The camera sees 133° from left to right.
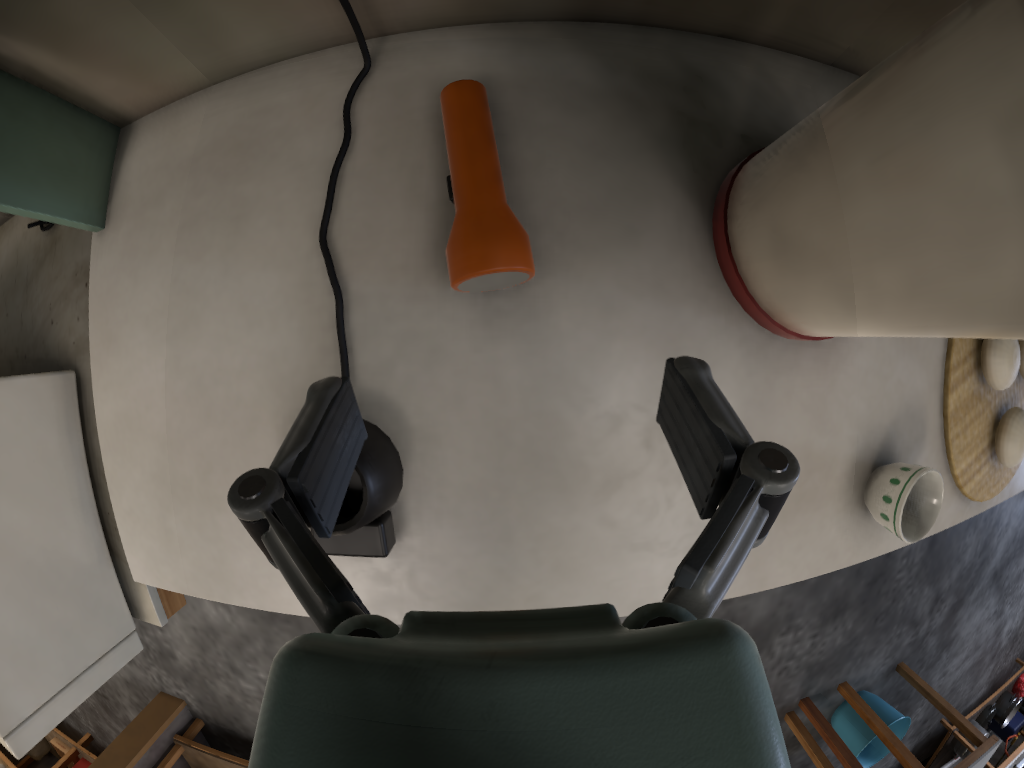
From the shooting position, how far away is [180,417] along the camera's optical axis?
311mm

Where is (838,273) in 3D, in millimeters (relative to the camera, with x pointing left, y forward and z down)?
(-168, 179, -57)

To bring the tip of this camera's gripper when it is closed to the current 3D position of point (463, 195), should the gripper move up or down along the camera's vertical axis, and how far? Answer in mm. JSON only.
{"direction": "up", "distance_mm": 122}

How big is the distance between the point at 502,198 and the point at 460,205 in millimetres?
27

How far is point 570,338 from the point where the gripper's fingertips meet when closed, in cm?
17.5

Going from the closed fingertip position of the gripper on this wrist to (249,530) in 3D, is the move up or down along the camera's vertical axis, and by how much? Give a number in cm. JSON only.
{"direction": "down", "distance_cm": 3.1}

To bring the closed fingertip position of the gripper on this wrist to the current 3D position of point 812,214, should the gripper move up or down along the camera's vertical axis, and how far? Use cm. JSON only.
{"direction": "up", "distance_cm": 9.1}

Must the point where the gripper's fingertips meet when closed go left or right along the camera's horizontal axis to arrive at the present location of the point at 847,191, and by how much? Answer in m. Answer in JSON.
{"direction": "right", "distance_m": 0.154}

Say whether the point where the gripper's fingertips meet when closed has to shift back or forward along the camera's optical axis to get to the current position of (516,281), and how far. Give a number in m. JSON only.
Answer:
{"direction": "forward", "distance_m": 0.143}

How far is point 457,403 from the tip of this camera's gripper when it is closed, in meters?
0.176

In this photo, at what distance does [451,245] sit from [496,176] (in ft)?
0.183

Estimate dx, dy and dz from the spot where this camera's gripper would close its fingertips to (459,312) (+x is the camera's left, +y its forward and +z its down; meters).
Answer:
(0.035, 0.166, -0.054)

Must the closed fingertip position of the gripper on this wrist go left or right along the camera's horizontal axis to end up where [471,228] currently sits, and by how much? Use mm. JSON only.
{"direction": "left", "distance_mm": 23}

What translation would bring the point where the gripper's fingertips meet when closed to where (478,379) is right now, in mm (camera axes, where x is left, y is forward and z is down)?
(22, 170, -7)

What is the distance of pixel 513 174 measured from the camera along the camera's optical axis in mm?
293

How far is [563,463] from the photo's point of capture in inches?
12.24

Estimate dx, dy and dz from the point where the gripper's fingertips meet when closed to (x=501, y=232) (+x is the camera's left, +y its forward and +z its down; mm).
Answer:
(5, 110, -92)

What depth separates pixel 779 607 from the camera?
3.853 feet

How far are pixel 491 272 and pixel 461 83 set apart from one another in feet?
0.476

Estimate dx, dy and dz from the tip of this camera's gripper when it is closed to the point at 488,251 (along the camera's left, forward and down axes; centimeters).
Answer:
(1.2, 10.8, -8.0)
